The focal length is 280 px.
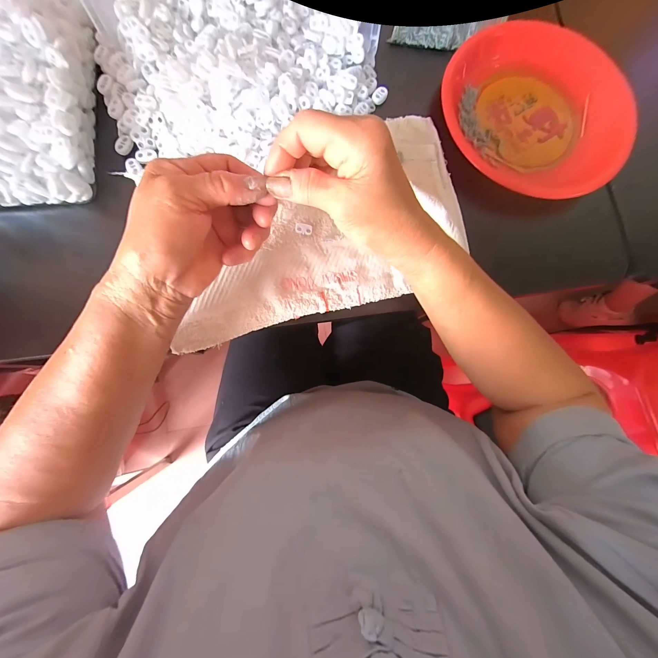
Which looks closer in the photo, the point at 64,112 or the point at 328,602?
the point at 328,602

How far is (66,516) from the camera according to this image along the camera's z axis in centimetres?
21.9

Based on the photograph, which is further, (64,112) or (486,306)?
(64,112)

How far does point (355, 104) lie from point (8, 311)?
47.2 centimetres

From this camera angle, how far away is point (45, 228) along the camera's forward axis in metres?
0.30

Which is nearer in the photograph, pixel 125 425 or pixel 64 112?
pixel 125 425

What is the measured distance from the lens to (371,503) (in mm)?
202

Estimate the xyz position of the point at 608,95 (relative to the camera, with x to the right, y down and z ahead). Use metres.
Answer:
(0.340, -0.285, 0.337)

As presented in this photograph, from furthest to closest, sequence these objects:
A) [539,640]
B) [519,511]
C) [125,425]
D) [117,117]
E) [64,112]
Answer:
[117,117] → [64,112] → [125,425] → [519,511] → [539,640]

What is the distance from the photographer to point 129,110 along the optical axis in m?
0.30

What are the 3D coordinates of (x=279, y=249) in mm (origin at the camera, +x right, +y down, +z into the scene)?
(-53, -86, 298)

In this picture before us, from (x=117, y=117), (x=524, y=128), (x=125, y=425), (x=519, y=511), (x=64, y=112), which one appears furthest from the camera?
(x=524, y=128)

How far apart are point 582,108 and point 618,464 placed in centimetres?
41.9

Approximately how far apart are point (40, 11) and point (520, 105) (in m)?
0.54

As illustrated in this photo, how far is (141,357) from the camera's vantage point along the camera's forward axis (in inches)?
8.45

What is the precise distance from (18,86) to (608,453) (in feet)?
1.97

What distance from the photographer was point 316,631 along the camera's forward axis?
0.493 ft

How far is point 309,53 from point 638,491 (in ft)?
1.62

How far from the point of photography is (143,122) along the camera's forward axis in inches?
11.96

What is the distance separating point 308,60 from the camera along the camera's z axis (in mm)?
316

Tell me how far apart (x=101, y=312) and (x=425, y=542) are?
265mm

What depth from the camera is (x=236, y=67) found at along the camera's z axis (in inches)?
11.59

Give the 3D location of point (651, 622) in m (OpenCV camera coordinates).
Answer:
(0.151, 0.138, 0.129)
